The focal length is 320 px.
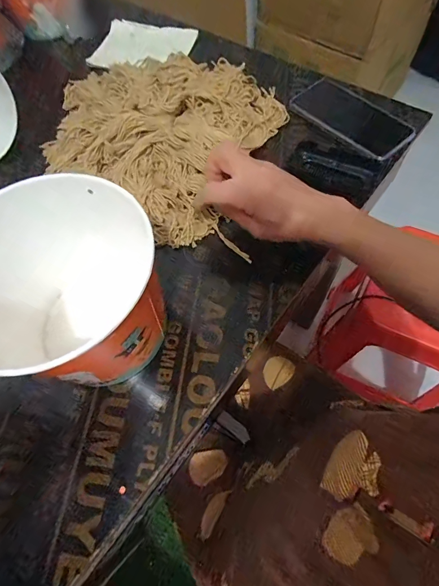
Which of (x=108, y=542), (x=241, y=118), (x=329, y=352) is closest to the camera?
(x=108, y=542)

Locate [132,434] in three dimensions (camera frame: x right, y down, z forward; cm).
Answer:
(-8.2, 13.3, 30.6)

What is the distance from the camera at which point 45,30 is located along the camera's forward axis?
0.572 m

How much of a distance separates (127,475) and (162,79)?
0.502 m

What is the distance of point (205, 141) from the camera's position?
416mm

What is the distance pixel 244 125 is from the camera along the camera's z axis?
443 mm

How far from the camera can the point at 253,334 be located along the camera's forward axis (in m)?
0.342

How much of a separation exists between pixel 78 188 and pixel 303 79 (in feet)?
1.405

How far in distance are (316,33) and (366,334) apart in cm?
105.5

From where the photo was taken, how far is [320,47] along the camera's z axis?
3.825ft

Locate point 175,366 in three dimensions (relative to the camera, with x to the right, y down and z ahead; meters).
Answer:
(-0.045, 0.074, 0.331)

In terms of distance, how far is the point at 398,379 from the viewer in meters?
1.106

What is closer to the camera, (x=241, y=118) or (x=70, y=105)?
(x=241, y=118)

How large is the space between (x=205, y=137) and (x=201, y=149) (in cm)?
1.9

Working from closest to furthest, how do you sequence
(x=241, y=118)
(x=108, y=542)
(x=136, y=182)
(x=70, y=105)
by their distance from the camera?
(x=108, y=542)
(x=136, y=182)
(x=241, y=118)
(x=70, y=105)

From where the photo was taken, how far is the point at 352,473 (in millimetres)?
258

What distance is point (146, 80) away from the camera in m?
0.487

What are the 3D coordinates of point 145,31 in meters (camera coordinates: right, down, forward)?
(-0.132, -0.464, 0.576)

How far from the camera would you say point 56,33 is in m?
0.577

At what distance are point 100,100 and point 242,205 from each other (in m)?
0.319

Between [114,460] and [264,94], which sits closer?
[114,460]
